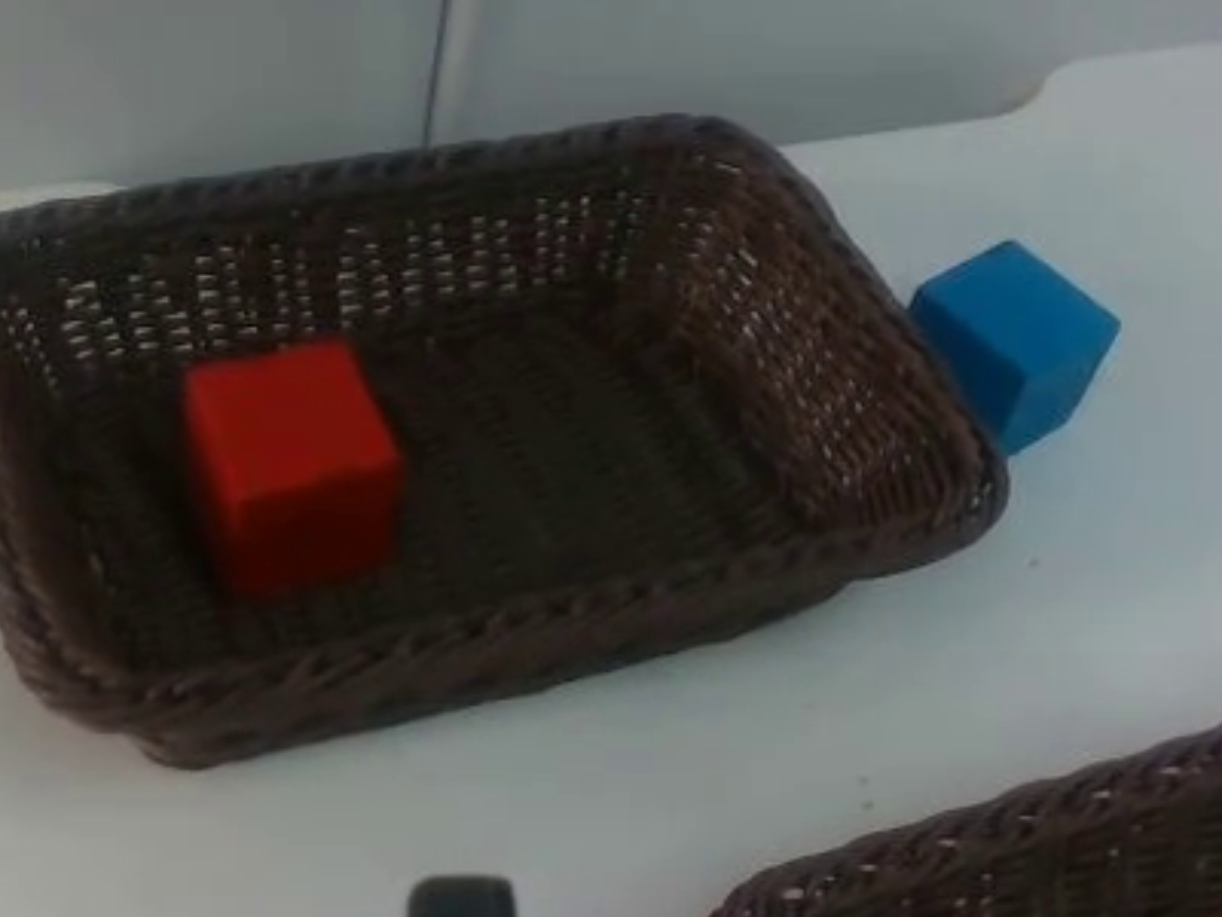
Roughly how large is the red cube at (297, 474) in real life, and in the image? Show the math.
Real size ≈ 6.7 cm
Edges: (275, 356), (318, 582)
Apparent size = √((318 - 275)² + (582 - 356)²) = 230 px
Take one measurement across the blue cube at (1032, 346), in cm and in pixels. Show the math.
Real size ≈ 6.0 cm
Edges: (971, 261), (1074, 405)
Apparent size = √((1074 - 971)² + (405 - 261)²) = 177 px
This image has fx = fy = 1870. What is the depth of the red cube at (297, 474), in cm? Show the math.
Distance from the camera = focal length × real size / apparent size = 1870 × 6.7 / 230 = 54.5 cm
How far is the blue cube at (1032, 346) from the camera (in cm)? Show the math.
Distance from the camera = focal length × real size / apparent size = 1870 × 6.0 / 177 = 63.4 cm
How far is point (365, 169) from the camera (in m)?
0.601
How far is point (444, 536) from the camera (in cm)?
57.6
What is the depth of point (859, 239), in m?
0.721
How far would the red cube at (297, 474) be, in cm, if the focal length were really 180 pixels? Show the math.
Distance from the camera = focal length × real size / apparent size = 180 × 6.7 / 230 = 5.2 cm
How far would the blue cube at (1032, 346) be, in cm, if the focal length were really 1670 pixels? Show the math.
Distance from the camera = focal length × real size / apparent size = 1670 × 6.0 / 177 = 56.6 cm
